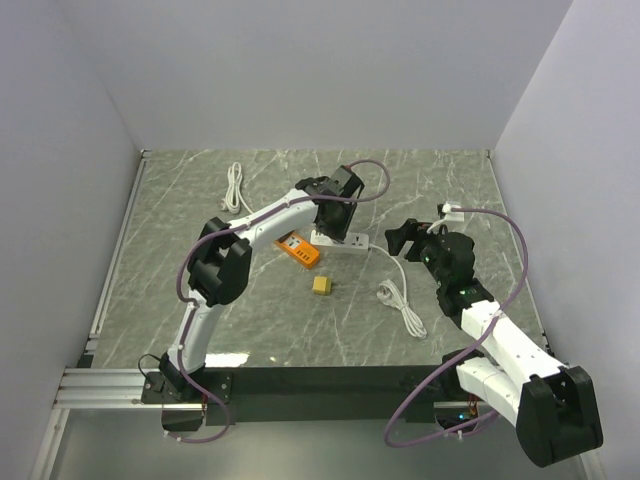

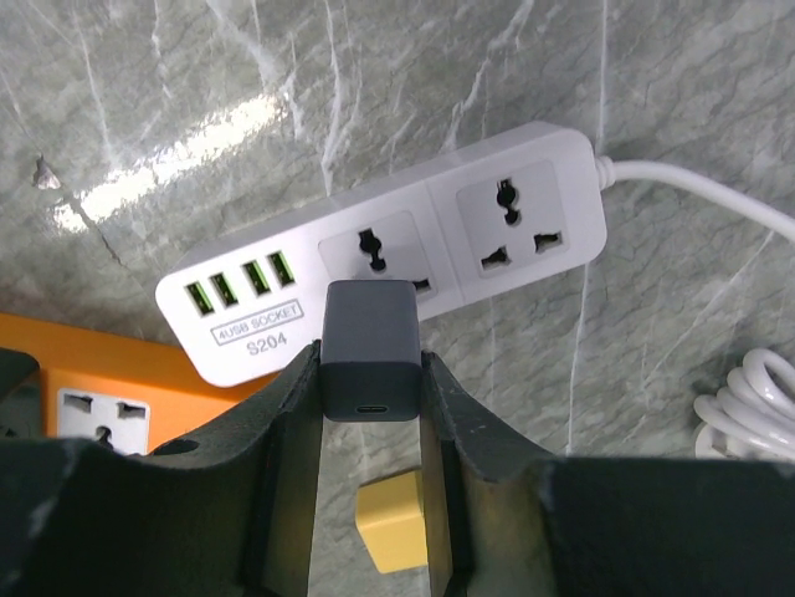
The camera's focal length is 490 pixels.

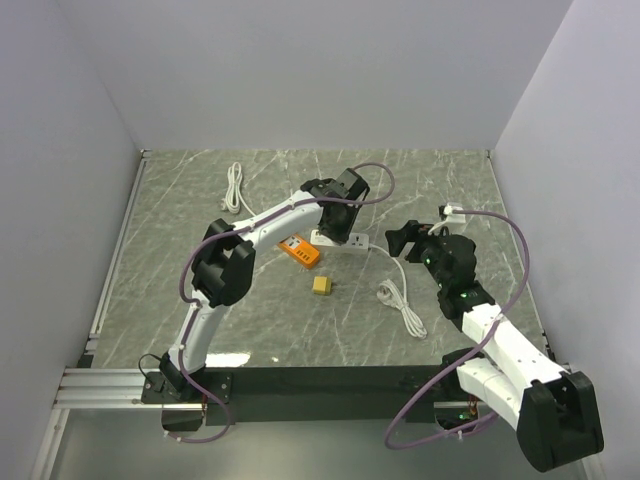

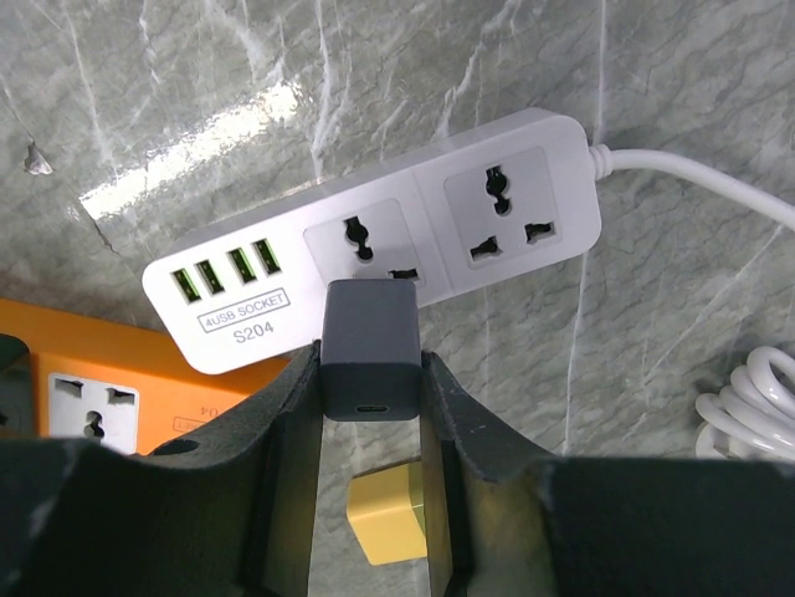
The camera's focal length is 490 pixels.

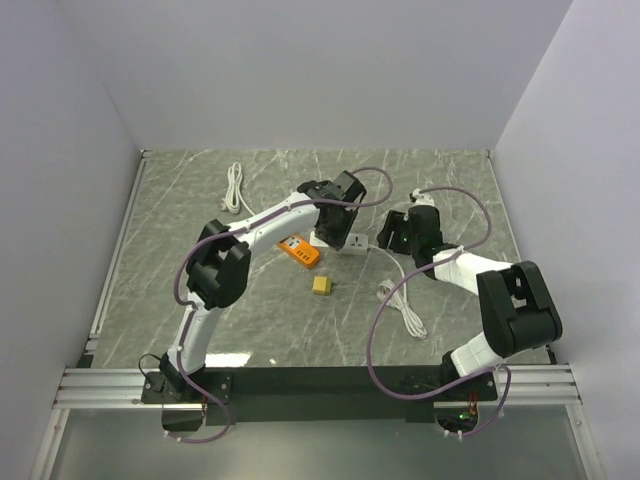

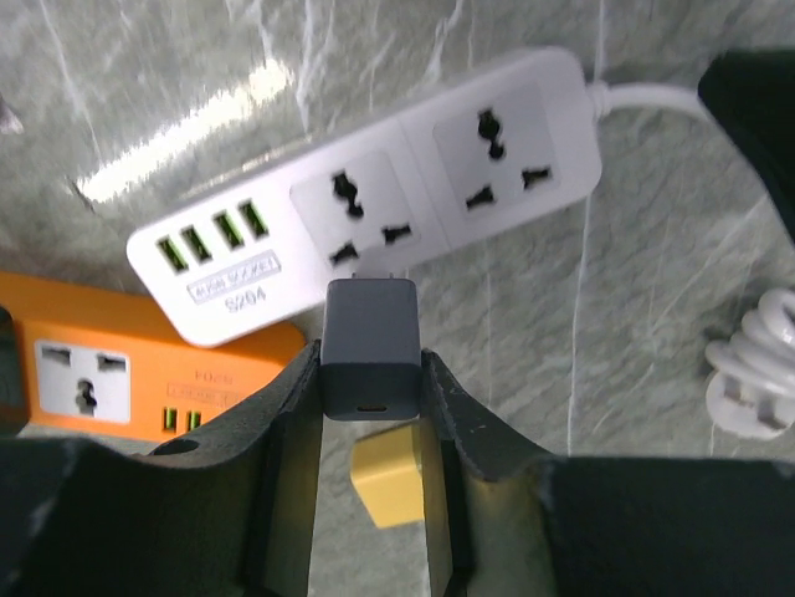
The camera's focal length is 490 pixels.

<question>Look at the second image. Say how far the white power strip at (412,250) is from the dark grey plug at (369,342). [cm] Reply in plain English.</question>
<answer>Around 4.9 centimeters, point to point.</answer>
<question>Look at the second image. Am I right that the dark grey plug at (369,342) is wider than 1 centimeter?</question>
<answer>yes</answer>
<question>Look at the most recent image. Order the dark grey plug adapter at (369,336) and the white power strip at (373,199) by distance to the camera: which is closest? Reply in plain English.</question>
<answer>Pretty sure it's the dark grey plug adapter.</answer>
